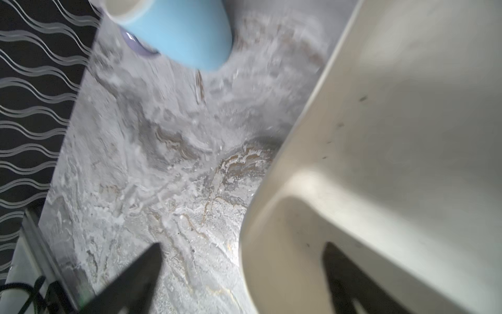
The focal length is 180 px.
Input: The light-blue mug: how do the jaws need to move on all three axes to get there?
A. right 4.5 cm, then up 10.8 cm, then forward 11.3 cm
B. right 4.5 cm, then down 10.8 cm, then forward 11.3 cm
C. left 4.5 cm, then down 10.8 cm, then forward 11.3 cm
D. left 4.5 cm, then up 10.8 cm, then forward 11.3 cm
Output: D
